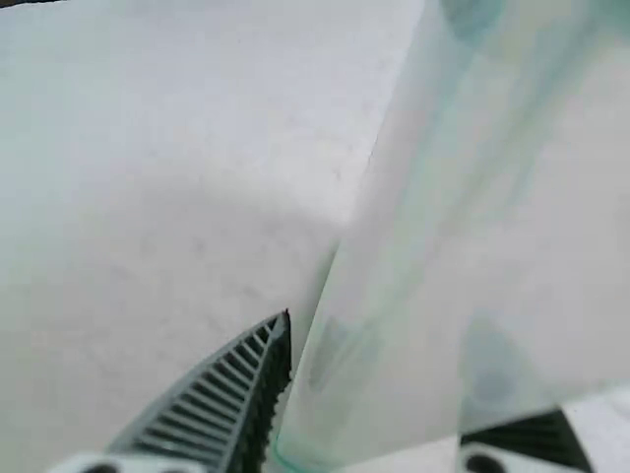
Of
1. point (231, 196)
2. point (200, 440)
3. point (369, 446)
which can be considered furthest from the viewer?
point (231, 196)

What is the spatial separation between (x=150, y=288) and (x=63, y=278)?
0.04 meters

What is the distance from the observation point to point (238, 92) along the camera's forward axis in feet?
0.81

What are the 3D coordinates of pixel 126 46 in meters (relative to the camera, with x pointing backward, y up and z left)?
(-0.258, 0.106, 0.102)

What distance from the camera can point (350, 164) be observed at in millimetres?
230

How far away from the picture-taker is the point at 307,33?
0.869ft

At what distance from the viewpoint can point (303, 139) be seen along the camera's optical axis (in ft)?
0.77

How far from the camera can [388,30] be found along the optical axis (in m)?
0.27

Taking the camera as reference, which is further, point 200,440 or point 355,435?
point 355,435

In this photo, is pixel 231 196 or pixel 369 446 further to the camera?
pixel 231 196

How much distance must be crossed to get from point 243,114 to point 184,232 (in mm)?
73

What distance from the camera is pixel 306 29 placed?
266 millimetres

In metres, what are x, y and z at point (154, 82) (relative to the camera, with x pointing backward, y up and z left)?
(-0.248, 0.082, 0.083)

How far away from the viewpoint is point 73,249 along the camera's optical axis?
20.7 cm

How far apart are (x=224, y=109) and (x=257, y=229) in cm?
7.3

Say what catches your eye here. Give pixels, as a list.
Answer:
- pouch [443, 247]

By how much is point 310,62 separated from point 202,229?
11.7 centimetres

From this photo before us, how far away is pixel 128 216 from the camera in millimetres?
214
